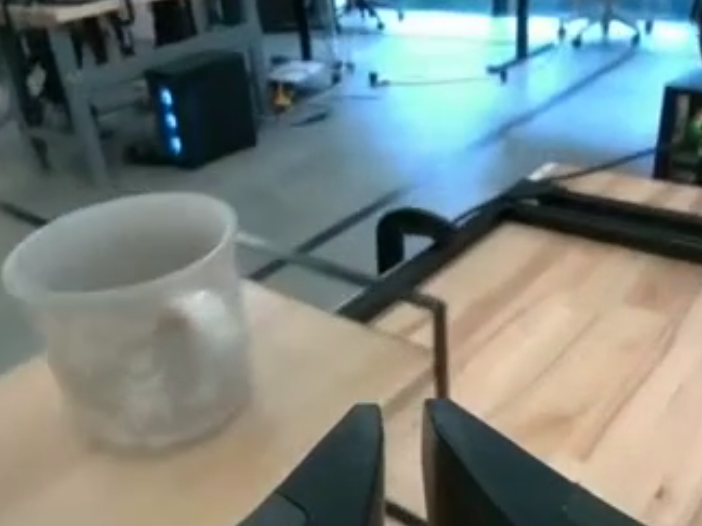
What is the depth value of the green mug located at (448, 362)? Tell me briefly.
I'd need a view that shows the green mug, and this one doesn't.
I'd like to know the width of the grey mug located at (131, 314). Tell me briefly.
Measured across, the grey mug located at (131, 314) comes to 9.4 centimeters.
